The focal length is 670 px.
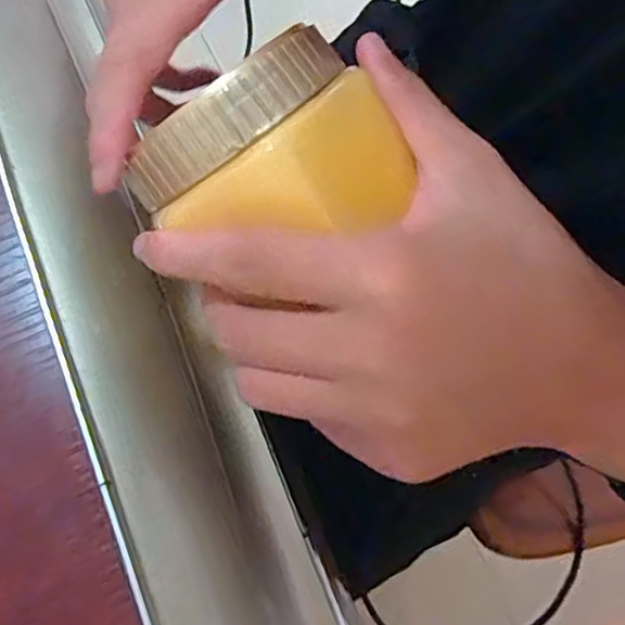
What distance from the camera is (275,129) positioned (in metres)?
0.204

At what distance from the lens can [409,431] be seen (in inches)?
8.35

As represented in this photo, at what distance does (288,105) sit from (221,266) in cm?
5.6

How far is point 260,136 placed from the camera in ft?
0.668

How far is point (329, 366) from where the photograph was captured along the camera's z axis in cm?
20.8

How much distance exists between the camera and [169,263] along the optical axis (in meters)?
0.213

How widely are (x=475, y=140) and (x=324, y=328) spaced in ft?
0.273

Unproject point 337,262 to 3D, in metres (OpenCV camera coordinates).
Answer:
(0.006, -0.016, 0.196)

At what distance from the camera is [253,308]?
21.6cm

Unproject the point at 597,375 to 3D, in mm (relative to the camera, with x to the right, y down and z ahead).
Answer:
(82, 15, 228)

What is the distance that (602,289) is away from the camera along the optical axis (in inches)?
9.12

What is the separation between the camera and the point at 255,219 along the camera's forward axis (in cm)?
20.0

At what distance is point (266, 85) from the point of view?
20.4 centimetres

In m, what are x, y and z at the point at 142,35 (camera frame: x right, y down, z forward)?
(-0.061, -0.100, 0.218)
